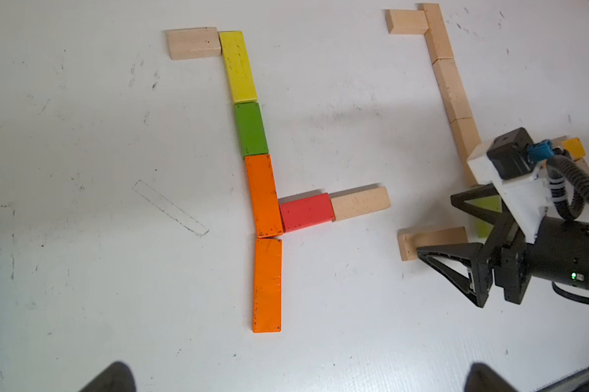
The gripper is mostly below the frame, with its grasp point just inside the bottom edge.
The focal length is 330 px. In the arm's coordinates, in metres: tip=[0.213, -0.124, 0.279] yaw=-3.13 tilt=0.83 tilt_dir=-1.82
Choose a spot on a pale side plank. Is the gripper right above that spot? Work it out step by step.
Pale side plank: pixel (359, 203)
Going straight down, the gripper lands at: (230, 332)
Error right in the picture ~ 0.141 m
Error up in the picture ~ 0.132 m
Picture right, in the arm's axes = (cos(yaw), sin(yaw)) = (cos(-3.13), sin(-3.13)) = (-1.000, -0.012)
Picture up, in the arm's axes = (-sin(yaw), cos(yaw)) = (0.012, -1.000)
Move = error right * picture right + error up * picture up = 0.141 * (-1.000, -0.012) + 0.132 * (0.012, -1.000) = (-0.139, -0.134) m
Goal = tip + move = (0.213, -0.124) + (-0.139, -0.134) = (0.074, -0.258) m
Length of the move = sqrt((-0.139)**2 + (-0.134)**2) = 0.193 m
Lined up (within 0.02 m)? 0.193 >= 0.02, so no
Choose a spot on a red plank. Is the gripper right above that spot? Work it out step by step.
Red plank: pixel (306, 210)
Going straight down, the gripper lands at: (230, 332)
Error right in the picture ~ 0.074 m
Error up in the picture ~ 0.119 m
Picture right, in the arm's axes = (cos(yaw), sin(yaw)) = (cos(-3.13), sin(-3.13)) = (-1.000, -0.012)
Picture up, in the arm's axes = (-sin(yaw), cos(yaw)) = (0.012, -1.000)
Move = error right * picture right + error up * picture up = 0.074 * (-1.000, -0.012) + 0.119 * (0.012, -1.000) = (-0.073, -0.120) m
Goal = tip + move = (0.213, -0.124) + (-0.073, -0.120) = (0.140, -0.244) m
Length of the move = sqrt((-0.073)**2 + (-0.120)**2) = 0.140 m
Lined up (within 0.02 m)? 0.140 >= 0.02, so no
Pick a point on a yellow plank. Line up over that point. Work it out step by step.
Yellow plank: pixel (238, 65)
Going straight down, the gripper lands at: (230, 332)
Error right in the picture ~ -0.010 m (as if seen from straight overhead; perspective puts the point's pixel right of the landing spot)
Error up in the picture ~ 0.283 m
Picture right, in the arm's axes = (cos(yaw), sin(yaw)) = (cos(-3.13), sin(-3.13)) = (-1.000, -0.012)
Picture up, in the arm's axes = (-sin(yaw), cos(yaw)) = (0.012, -1.000)
Move = error right * picture right + error up * picture up = -0.010 * (-1.000, -0.012) + 0.283 * (0.012, -1.000) = (0.013, -0.283) m
Goal = tip + move = (0.213, -0.124) + (0.013, -0.283) = (0.226, -0.407) m
Length of the move = sqrt(0.013**2 + (-0.283)**2) = 0.283 m
Lined up to begin with (within 0.02 m)? 0.283 >= 0.02, so no
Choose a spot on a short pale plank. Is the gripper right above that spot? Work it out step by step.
Short pale plank: pixel (192, 43)
Going straight down, the gripper lands at: (230, 332)
Error right in the picture ~ -0.064 m
Error up in the picture ~ 0.303 m
Picture right, in the arm's axes = (cos(yaw), sin(yaw)) = (cos(-3.13), sin(-3.13)) = (-1.000, -0.012)
Picture up, in the arm's axes = (-sin(yaw), cos(yaw)) = (0.012, -1.000)
Move = error right * picture right + error up * picture up = -0.064 * (-1.000, -0.012) + 0.303 * (0.012, -1.000) = (0.068, -0.302) m
Goal = tip + move = (0.213, -0.124) + (0.068, -0.302) = (0.281, -0.426) m
Length of the move = sqrt(0.068**2 + (-0.302)**2) = 0.310 m
Lined up (within 0.02 m)? 0.310 >= 0.02, so no
